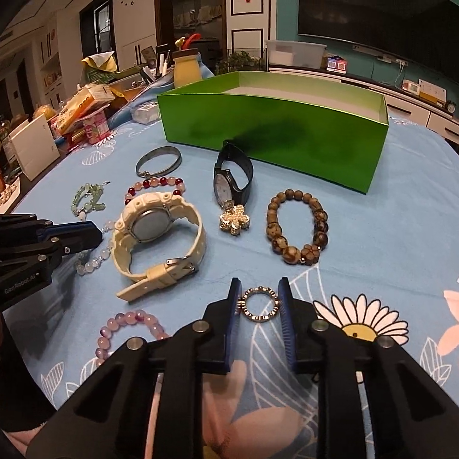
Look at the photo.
In the picture, if the cream watch located at (148, 215) slid a little to the left, would the sideways gap between the cream watch located at (148, 215) and the black watch located at (227, 190) widen?
Options: yes | no
yes
If this image were projected onto a thin translucent screen, which side of the black watch located at (227, 190) would the cream watch located at (148, 215) seem to be on, right or left, to someone standing beside the projector?
Options: right | left
left
